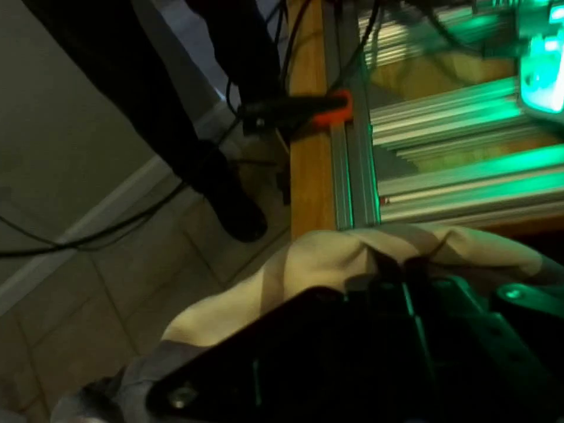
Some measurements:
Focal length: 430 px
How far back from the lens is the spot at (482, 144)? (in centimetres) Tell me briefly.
In camera coordinates, the spot at (482, 144) has a depth of 35.5 cm.
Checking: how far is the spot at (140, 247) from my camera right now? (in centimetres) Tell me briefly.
The spot at (140, 247) has a depth from the camera of 150.2 cm.
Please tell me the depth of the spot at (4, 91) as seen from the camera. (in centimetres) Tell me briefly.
Relative to the camera, the spot at (4, 91) sits at a depth of 112.9 cm.
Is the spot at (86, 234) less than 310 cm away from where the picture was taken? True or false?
True
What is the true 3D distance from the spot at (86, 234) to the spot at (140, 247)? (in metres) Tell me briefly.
As the crow flies, the spot at (86, 234) to the spot at (140, 247) is 0.203 m.
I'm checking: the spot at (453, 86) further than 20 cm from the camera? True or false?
True
